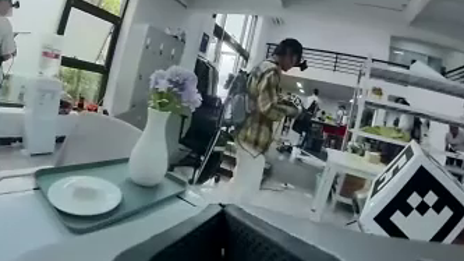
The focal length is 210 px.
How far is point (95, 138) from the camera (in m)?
0.900
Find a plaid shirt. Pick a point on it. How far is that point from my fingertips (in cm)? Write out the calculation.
Where the fingertips would meet: at (235, 199), depth ≈ 11.0 cm
Plaid shirt: at (265, 108), depth ≈ 135.2 cm
Forward = object depth − fingertip depth = 135.2 − 11.0 = 124.2 cm
Right of the fingertips ≈ 28.3 cm
Down from the fingertips ≈ -1.3 cm
Distance = √(forward² + right² + down²) = √(124.2² + 28.3² + (-1.3)²) = 127.4 cm
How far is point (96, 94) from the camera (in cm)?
323.3
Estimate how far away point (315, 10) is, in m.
3.084
